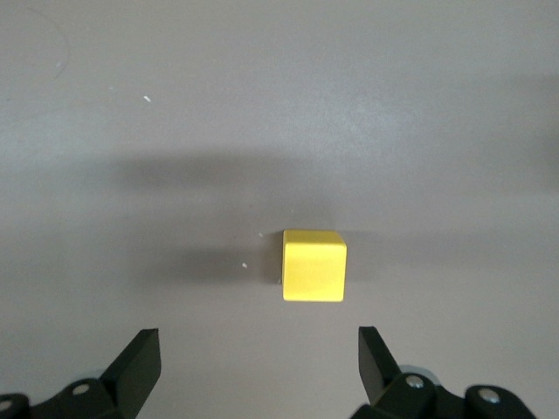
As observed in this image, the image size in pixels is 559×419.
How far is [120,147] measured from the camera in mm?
297

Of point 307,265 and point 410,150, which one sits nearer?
point 307,265

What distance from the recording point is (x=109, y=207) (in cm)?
30.7

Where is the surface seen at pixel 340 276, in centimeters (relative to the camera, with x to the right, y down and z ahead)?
(4.7, 5.3, 27.1)

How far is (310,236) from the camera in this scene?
0.965 feet

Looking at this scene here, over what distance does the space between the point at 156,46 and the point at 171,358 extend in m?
0.292

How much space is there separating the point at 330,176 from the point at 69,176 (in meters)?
0.235

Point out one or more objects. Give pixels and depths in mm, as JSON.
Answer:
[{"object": "block", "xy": [314, 266], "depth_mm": 270}]

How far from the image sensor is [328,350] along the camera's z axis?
33.8 cm

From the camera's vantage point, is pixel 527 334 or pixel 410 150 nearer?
pixel 410 150

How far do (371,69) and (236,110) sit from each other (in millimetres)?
121

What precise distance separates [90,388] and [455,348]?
344 mm

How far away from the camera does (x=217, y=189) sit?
0.306 m

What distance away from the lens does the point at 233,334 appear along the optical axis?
13.12 inches

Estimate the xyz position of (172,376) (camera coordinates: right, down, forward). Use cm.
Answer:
(-11.1, 16.9, 34.1)

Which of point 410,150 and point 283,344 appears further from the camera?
point 283,344

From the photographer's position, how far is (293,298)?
0.276 meters

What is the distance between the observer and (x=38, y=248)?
12.35 inches
